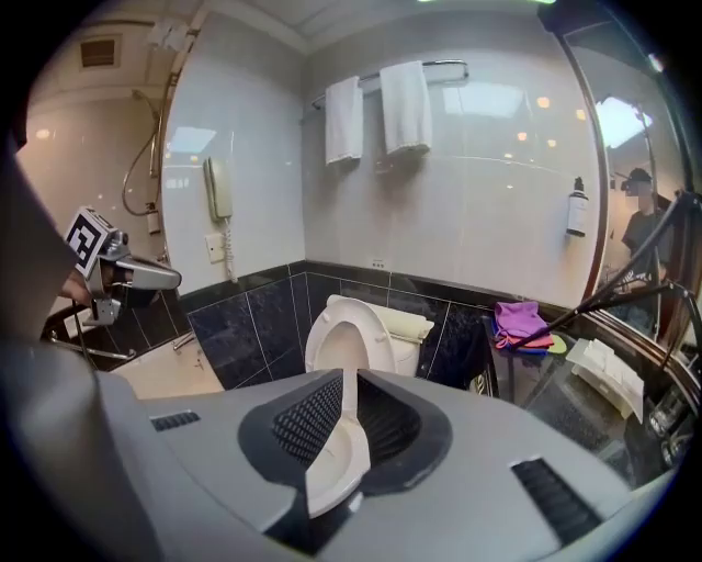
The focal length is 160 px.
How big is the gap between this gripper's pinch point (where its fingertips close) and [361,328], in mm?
385

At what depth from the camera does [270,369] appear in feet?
2.49

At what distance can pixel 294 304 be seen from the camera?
0.84 meters

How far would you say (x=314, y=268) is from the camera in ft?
2.70

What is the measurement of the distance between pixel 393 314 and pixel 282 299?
519mm

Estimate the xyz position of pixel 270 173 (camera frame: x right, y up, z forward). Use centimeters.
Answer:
(-33.5, 46.4, 56.1)

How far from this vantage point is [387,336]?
0.46 m

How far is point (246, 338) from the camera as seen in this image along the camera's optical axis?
622mm

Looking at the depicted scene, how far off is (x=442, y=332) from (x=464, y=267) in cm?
25.6

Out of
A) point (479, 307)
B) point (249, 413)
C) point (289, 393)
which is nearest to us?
point (249, 413)

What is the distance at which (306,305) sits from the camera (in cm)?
91.9

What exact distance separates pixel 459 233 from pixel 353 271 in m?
0.42

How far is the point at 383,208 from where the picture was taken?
0.55 m

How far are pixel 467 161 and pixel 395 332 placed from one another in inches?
23.66

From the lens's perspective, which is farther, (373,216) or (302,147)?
(302,147)

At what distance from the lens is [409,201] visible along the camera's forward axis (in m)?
0.50

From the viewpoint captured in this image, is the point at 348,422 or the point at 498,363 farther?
the point at 348,422

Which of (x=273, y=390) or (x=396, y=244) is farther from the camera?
(x=396, y=244)

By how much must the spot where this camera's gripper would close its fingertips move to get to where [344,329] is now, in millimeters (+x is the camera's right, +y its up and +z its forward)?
(-17, -92, 440)

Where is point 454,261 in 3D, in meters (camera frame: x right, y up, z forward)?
(0.333, 0.082, 0.484)

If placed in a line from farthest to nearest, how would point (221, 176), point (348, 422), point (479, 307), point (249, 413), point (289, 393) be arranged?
point (348, 422), point (479, 307), point (221, 176), point (289, 393), point (249, 413)

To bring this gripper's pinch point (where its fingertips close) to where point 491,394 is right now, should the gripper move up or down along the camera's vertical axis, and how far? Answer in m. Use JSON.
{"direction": "down", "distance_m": 0.178}

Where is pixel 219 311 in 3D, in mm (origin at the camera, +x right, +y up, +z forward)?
(-486, -89, 511)

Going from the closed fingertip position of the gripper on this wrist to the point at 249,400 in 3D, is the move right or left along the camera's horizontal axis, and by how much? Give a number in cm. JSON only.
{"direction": "left", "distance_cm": 3.6}

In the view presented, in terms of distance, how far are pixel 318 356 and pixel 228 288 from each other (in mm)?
436

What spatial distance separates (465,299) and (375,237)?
0.39m

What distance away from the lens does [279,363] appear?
80.8 cm
